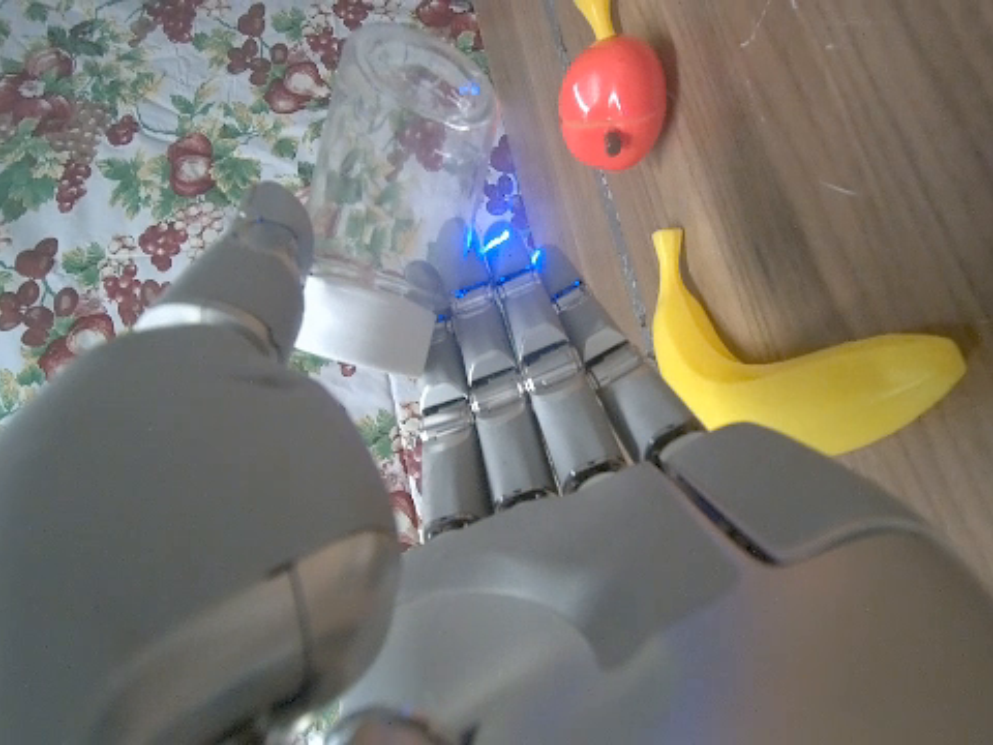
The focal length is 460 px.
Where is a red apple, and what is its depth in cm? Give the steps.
Position in the image: (613, 108)
Endpoints: (559, 103), (667, 103)
Size in the image = 667 - 559 = 108 px
True size ≈ 5.5 cm
Depth = focal length * true size / size in the image = 460 * 5.5 / 108 = 23.4 cm
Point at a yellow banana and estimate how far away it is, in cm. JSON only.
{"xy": [801, 377], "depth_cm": 15.4}
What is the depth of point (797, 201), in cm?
17.6
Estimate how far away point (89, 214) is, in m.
0.59
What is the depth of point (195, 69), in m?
0.65
